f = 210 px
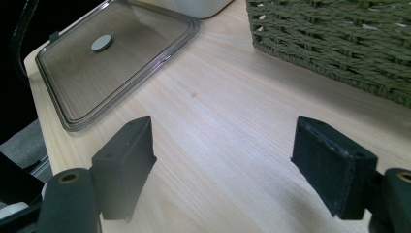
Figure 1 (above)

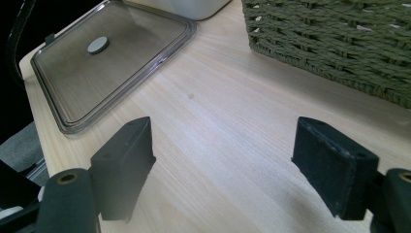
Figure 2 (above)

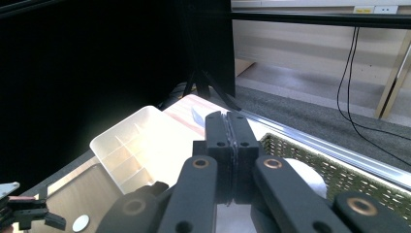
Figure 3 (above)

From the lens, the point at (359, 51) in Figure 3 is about 48.0 inches away.
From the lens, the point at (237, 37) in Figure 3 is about 69.3 inches away.
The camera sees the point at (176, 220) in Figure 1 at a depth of 5.6 inches.
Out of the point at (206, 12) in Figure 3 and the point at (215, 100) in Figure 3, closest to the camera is the point at (206, 12) in Figure 3.
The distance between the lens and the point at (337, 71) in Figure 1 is 6.1 inches.
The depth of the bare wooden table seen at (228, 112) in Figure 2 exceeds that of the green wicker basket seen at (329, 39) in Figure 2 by 1.5 inches.
